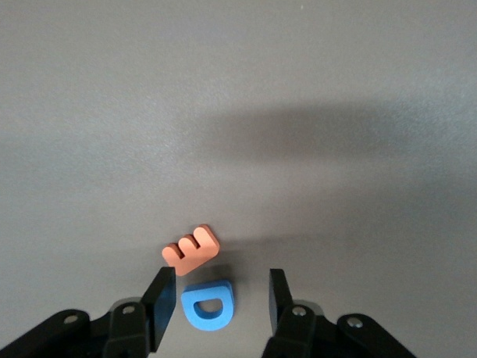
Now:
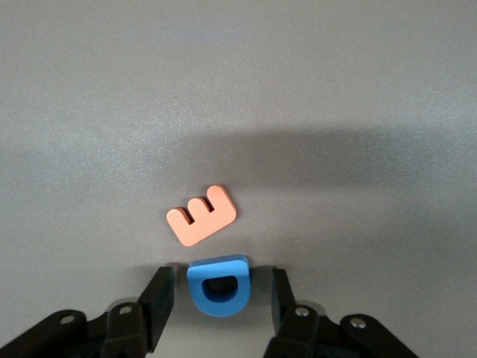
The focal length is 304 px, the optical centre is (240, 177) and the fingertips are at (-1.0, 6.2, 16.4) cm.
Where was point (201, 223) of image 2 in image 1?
[189, 257]
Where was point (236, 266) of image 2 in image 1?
[220, 290]
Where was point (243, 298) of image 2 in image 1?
[228, 315]
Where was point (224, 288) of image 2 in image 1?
[212, 308]
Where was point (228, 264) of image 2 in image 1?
[214, 289]
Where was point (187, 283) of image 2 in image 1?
[182, 305]
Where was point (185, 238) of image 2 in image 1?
[177, 269]
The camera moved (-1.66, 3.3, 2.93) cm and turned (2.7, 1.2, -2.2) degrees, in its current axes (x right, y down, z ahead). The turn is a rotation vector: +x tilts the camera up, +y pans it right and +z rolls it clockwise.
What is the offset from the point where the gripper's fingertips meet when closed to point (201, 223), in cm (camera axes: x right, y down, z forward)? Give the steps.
In image 1: (189, 257)
Lens distortion: small
Corrected for the turn = (189, 257) rotated by (-2.7, -1.2, 2.2) degrees = (178, 271)
Disparity in y = 271 - 223 = 48 px
Pixels from centre = 271 - 177 = 94 px
Depth = (focal length · move down - pixels from centre · move ahead) / disparity = (304 · 3.3 - 94 · 2.93) / 48 = (1003.2 - 275.42) / 48 = 727.78 / 48 = 15.2 cm
Right of the camera = (x - centre x) · depth / focal length = (201 - 240) · 15.2 / 304 = -1.9 cm
Down from the camera = (y - centre y) · depth / focal length = (223 - 177) · 15.2 / 304 = 2.3 cm
From the fingertips = (right, down, depth) - fingertips = (-1.9, 2.3, 15.2) - (-1.0, 6.2, 16.4) = (-0.9, -3.9, -1.2) cm
Would closing now pinch that exact spot? no
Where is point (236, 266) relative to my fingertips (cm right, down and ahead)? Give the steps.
In image 1: (220, 290)
Lens distortion: small
Corrected for the turn = (220, 290) rotated by (-2.7, -1.2, 2.2) degrees = (208, 306)
Disparity in y = 306 - 266 = 40 px
Pixels from centre = 306 - 177 = 129 px
Depth = (focal length · move down - pixels from centre · move ahead) / disparity = (304 · 3.3 - 129 · 2.93) / 40 = (1003.2 - 377.97) / 40 = 625.23 / 40 = 15.6 cm
Right of the camera = (x - centre x) · depth / focal length = (236 - 240) · 15.6 / 304 = -0.2 cm
Down from the camera = (y - centre y) · depth / focal length = (266 - 177) · 15.6 / 304 = 4.6 cm
From the fingertips = (right, down, depth) - fingertips = (-0.2, 4.6, 15.6) - (-1.0, 6.2, 16.4) = (0.8, -1.6, -0.8) cm
Would closing now pinch that exact spot? maybe
